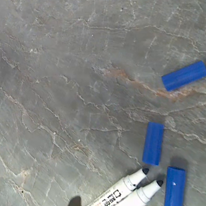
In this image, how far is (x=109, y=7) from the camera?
0.936 feet

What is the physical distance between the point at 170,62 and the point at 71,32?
11.8 centimetres

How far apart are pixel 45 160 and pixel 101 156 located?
73mm

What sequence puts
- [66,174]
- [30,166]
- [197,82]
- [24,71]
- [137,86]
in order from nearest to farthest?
[197,82], [137,86], [66,174], [30,166], [24,71]

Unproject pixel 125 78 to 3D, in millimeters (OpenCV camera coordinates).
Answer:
(21, -24, 269)

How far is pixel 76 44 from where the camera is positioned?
29.9 centimetres

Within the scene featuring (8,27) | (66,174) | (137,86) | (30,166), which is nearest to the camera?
(137,86)

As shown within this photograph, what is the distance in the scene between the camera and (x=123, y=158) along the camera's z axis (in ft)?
0.86

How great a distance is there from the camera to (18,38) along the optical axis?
340 mm

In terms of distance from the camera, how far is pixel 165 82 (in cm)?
24.0

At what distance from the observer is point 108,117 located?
272mm

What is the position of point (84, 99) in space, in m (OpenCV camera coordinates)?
(-0.021, -0.004, 0.285)

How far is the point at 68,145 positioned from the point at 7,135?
0.10 m

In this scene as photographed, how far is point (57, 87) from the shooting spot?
0.30 metres

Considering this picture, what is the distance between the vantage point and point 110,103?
0.895ft

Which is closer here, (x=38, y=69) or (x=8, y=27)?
(x=38, y=69)

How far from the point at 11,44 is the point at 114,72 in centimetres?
16.7

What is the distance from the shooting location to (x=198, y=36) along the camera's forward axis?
0.806ft

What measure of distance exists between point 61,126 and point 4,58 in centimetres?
14.0

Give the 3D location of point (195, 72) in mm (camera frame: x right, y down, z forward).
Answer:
(73, -25, 232)

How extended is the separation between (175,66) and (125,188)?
0.11m

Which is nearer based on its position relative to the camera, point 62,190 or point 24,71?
point 62,190

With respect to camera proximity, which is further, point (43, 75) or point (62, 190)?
point (43, 75)
